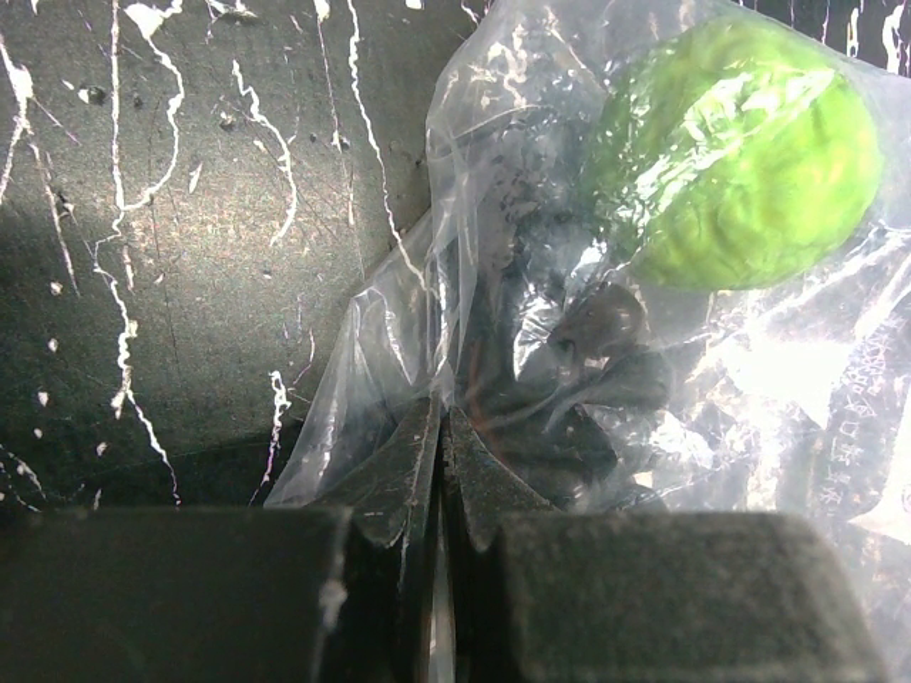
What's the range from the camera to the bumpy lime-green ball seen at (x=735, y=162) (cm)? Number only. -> 14.5
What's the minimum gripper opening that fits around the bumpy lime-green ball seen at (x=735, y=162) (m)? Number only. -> 0.074
